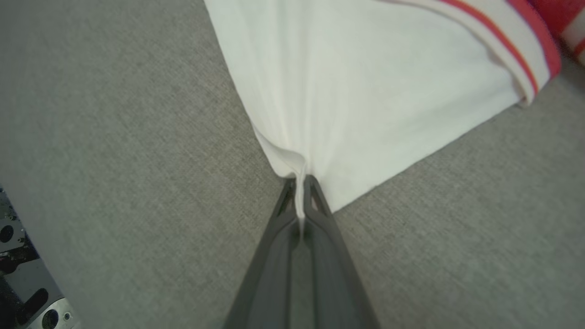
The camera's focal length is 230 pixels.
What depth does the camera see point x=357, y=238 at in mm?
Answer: ~92 mm.
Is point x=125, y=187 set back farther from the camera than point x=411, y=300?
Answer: Yes.
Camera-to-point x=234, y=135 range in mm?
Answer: ~105 mm.
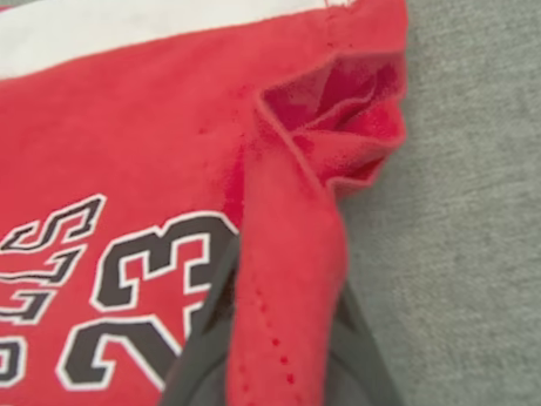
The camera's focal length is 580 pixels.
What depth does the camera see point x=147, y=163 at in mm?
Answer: ~124 mm.
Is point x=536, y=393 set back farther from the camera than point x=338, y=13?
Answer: No.
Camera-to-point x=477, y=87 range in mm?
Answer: ~128 mm.
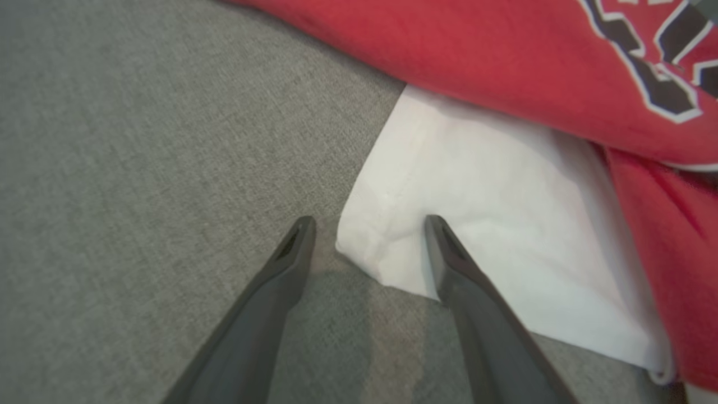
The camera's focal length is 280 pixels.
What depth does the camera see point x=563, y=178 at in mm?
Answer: ~115 mm.
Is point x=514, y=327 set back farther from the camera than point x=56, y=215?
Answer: No.
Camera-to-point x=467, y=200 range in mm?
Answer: ~107 mm.
